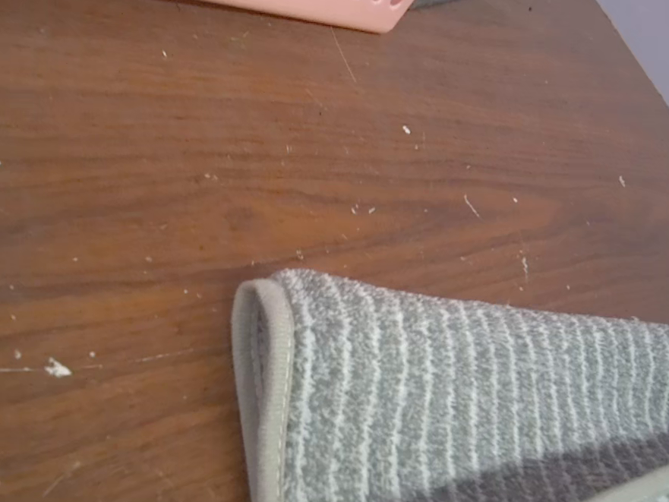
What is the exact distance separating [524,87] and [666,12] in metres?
0.417

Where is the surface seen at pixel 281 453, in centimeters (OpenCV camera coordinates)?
(-1.6, 5.6, 14.5)

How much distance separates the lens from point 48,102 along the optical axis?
0.581 ft

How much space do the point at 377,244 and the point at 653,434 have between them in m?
0.162

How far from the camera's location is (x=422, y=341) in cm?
18.4

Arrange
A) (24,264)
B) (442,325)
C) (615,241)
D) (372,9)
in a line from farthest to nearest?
(615,241)
(372,9)
(442,325)
(24,264)

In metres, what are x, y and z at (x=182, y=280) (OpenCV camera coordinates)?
(-0.052, 0.010, 0.170)

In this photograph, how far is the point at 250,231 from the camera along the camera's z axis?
0.197m

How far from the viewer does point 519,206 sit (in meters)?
0.321

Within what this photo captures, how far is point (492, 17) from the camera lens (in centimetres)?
44.4

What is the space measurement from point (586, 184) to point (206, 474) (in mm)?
339

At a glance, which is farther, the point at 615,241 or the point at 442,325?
the point at 615,241

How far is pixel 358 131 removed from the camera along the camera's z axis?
10.53 inches

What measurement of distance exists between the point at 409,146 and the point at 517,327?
4.35 inches

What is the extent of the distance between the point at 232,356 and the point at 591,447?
162 mm

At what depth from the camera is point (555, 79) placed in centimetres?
45.2

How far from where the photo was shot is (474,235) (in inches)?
11.02

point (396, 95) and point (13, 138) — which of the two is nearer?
point (13, 138)

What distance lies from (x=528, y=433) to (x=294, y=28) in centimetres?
21.5

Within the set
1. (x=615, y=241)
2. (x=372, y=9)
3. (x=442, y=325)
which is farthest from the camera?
(x=615, y=241)

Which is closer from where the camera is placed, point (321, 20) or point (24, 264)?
point (24, 264)

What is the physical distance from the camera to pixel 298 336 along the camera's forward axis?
0.507ft

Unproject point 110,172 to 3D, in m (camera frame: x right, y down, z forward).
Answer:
(-0.079, -0.025, 0.176)
